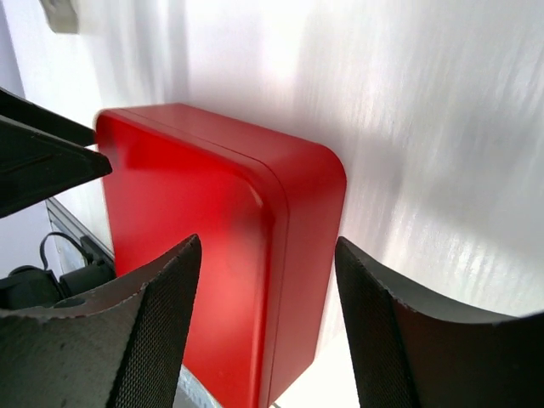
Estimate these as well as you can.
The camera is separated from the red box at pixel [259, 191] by 5.7 inches.
